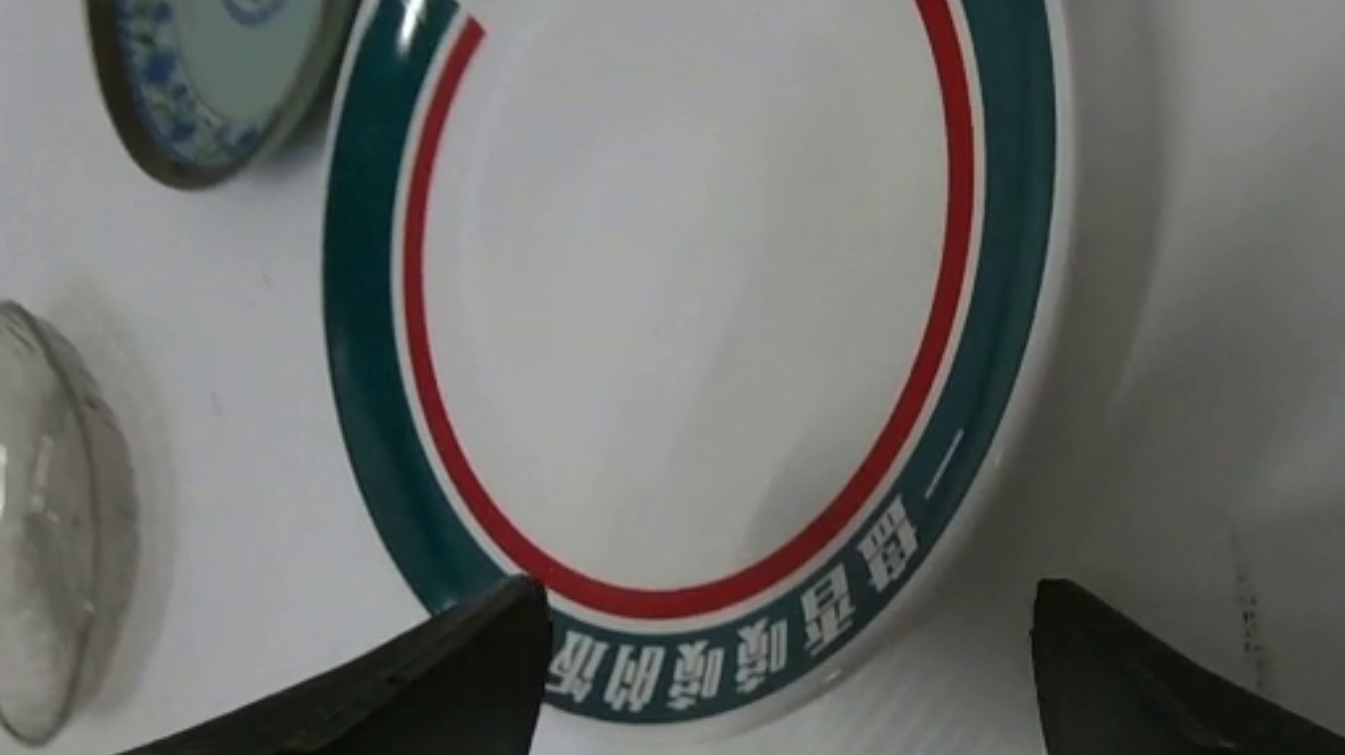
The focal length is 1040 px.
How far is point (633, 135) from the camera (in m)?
0.195
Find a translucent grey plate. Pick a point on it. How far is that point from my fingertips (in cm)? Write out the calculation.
Where the fingertips would meet: pixel (788, 609), depth ≈ 14.9 cm
Translucent grey plate: pixel (48, 469), depth ≈ 38.0 cm
Ahead = object depth - fingertip depth = 38.0 - 14.9 = 23.1 cm
Right of the fingertips ≈ -28.4 cm
Down from the fingertips ≈ -2.2 cm
Straight-line distance = √(ahead² + right² + down²) = √(23.1² + (-28.4)² + (-2.2)²) = 36.7 cm
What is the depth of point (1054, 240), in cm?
13.0
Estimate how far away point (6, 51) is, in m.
0.394
